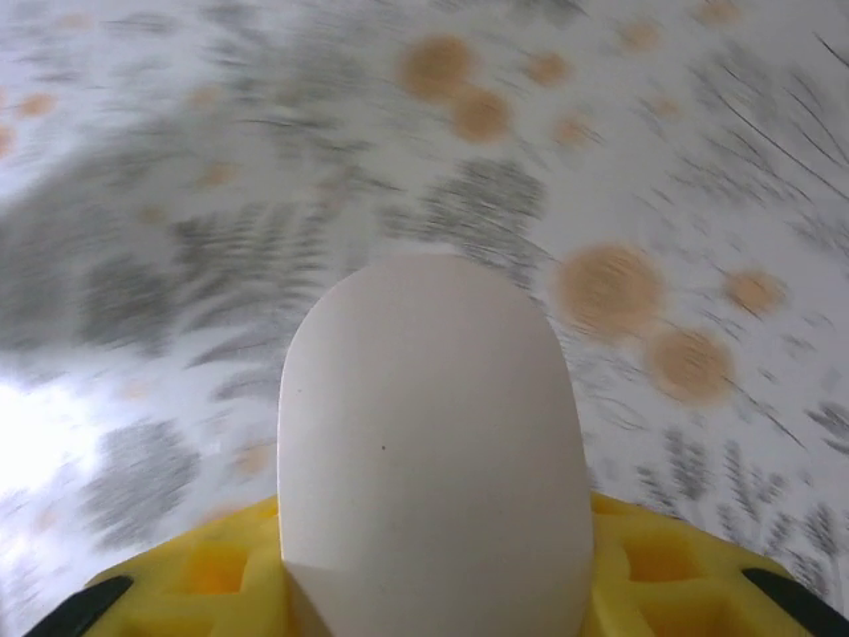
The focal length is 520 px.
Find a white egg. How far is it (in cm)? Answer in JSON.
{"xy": [434, 490], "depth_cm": 6.4}
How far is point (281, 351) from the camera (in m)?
0.241
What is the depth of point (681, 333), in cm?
19.9
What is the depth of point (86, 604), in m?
0.058
